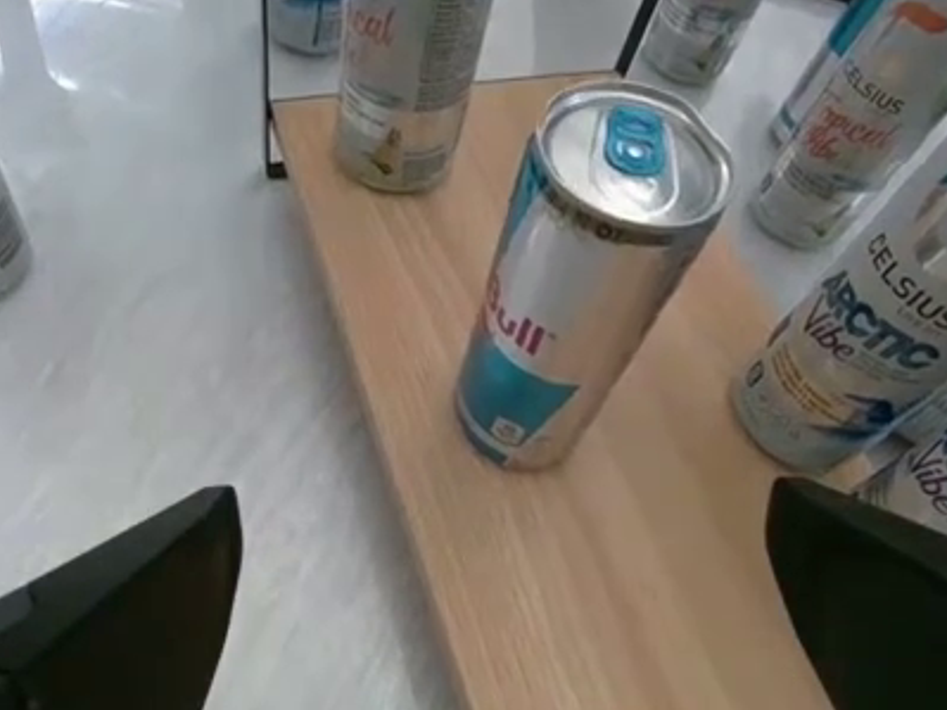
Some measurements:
> What vertical jog, in the end effector's frame, puts the fingertips in line with the silver canned beverage at (418,13)? Give it in meters.
up by 0.087 meters
> How far forward along the approach axis does the silver canned beverage at (418,13) sit relative to the gripper's fingertips? Give it in meters.
~0.203 meters
> Based on this wrist cam shot, is the silver canned beverage at (418,13) left of where the TCP is now?
yes
